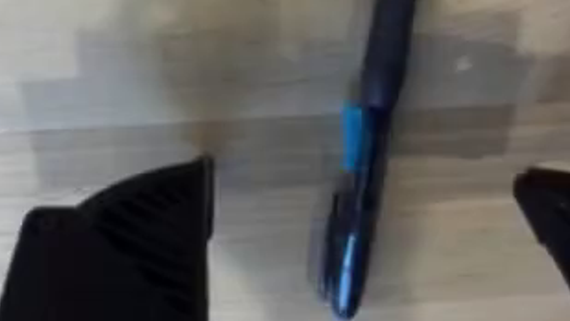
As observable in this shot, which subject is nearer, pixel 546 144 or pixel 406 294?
pixel 546 144

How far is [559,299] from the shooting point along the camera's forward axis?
0.272 metres

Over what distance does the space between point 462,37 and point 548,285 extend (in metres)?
0.118

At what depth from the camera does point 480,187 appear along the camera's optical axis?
0.231 metres

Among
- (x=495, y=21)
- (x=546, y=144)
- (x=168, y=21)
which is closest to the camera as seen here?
(x=168, y=21)

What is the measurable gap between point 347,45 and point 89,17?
7.1cm

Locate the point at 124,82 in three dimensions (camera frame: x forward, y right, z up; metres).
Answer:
(0.183, -0.045, 0.022)

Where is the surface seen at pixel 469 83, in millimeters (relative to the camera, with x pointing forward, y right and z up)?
(206, 54, 23)

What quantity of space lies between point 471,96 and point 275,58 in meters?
0.063

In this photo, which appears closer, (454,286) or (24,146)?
(24,146)

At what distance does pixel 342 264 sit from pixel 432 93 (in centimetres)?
6.4

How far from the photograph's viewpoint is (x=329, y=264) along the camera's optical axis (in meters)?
0.233

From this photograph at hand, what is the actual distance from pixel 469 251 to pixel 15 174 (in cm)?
15.7

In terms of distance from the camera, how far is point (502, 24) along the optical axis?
0.197 metres

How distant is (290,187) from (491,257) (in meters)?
0.085

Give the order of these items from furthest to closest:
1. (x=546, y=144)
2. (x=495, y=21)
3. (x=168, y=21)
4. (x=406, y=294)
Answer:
1. (x=406, y=294)
2. (x=546, y=144)
3. (x=495, y=21)
4. (x=168, y=21)

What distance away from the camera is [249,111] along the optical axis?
0.645 feet

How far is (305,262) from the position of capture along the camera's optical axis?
0.236m

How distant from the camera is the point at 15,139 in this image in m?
0.186

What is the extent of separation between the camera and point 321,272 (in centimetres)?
24.0

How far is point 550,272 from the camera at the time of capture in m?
0.262

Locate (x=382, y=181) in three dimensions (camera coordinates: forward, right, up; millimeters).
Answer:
(215, 30, -7)

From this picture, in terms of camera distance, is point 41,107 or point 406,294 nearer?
point 41,107
